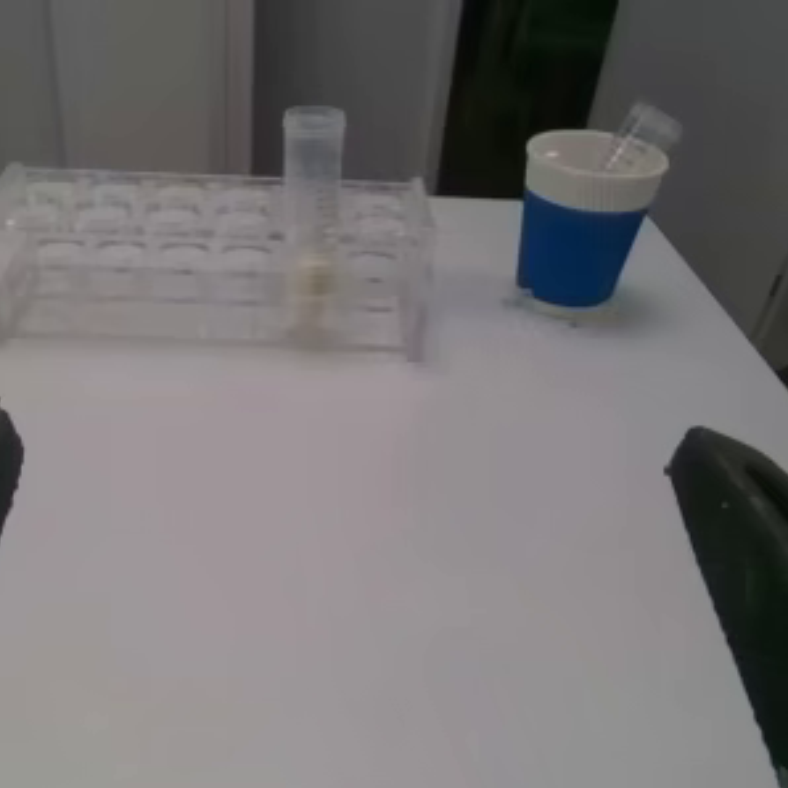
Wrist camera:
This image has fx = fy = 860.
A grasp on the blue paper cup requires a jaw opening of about 62 millimetres.
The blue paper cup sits 471 millimetres from the camera.
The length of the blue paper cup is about 102 millimetres.
